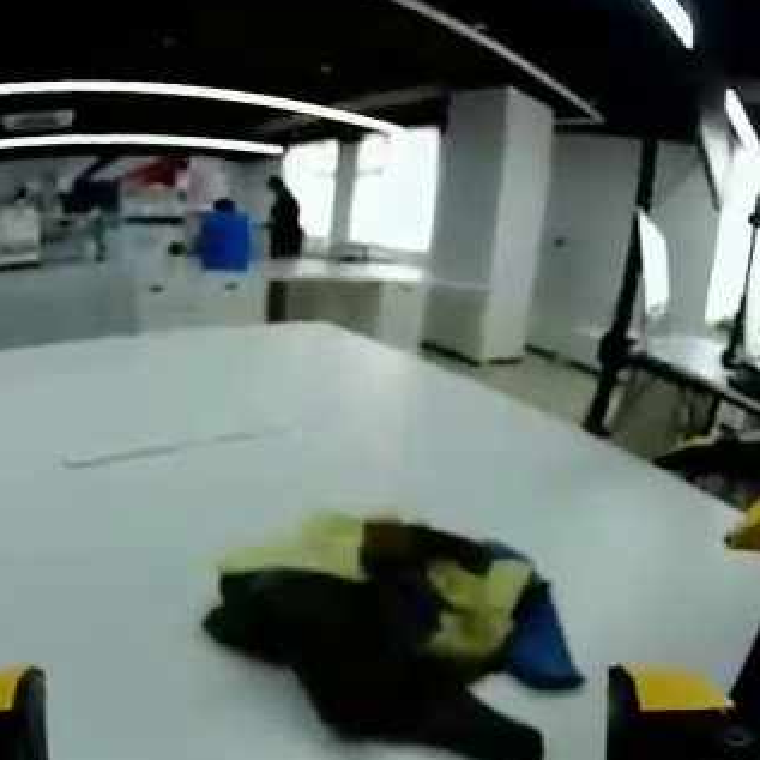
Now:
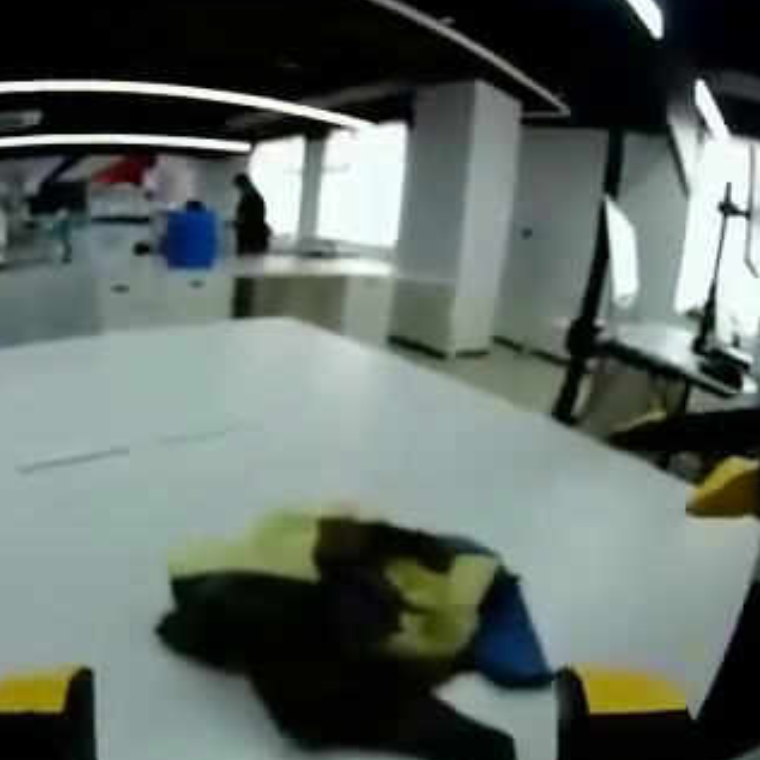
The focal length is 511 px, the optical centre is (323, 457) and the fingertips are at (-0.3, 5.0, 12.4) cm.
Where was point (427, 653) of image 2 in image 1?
[465, 652]
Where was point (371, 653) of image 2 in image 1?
[413, 651]
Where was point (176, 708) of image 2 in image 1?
[219, 698]
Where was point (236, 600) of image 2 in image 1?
[284, 597]
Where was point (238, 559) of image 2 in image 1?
[287, 558]
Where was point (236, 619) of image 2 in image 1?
[282, 615]
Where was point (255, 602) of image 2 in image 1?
[303, 600]
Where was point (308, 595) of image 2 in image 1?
[355, 594]
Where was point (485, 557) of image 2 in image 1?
[520, 562]
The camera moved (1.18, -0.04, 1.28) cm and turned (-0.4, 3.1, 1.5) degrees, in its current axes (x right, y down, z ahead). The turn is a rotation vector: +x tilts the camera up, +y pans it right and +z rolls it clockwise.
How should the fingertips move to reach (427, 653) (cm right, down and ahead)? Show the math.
In image 1: (465, 652)
Lens distortion: too large to triangulate
Depth by eye ≈ 28.0 cm
Right of the camera ≈ 6.1 cm
Down from the camera ≈ 11.5 cm
From the fingertips = (right, down, depth) − fingertips = (6.1, 11.5, 28.0) − (-0.3, 5.0, 12.4) = (6.4, 6.5, 15.6) cm
Between the fingers? no
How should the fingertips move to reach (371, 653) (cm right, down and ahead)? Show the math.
In image 1: (413, 651)
Lens distortion: too large to triangulate
Depth by eye ≈ 26.5 cm
Right of the camera ≈ 2.6 cm
Down from the camera ≈ 10.8 cm
From the fingertips = (right, down, depth) − fingertips = (2.6, 10.8, 26.5) − (-0.3, 5.0, 12.4) = (2.9, 5.8, 14.1) cm
Between the fingers? no
